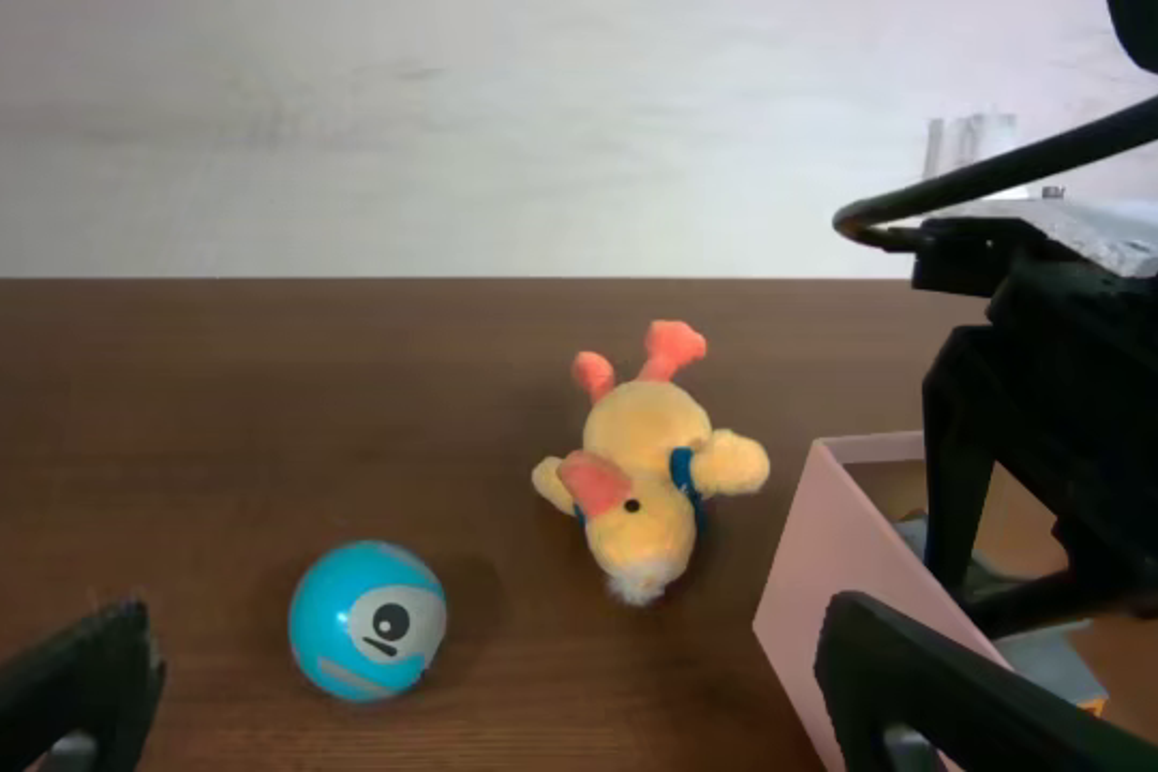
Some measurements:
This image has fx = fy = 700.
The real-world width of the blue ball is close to 5.5 cm.
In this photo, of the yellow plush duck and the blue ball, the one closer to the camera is the blue ball.
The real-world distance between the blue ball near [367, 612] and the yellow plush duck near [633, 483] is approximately 13.3 cm.
